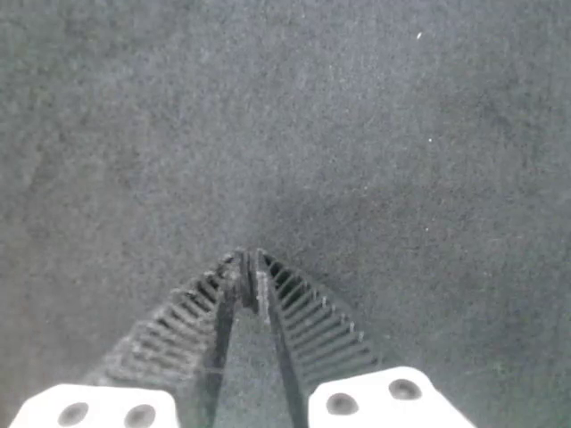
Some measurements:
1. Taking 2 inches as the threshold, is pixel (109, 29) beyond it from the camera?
yes
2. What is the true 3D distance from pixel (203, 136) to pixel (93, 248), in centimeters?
5.0 centimeters
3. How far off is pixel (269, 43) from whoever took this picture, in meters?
Around 0.121 meters.
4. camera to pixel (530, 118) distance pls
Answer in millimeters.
127 millimeters.
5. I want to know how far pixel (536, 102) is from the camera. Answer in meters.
Roughly 0.127 meters from the viewpoint.
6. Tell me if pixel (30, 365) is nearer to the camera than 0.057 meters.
no
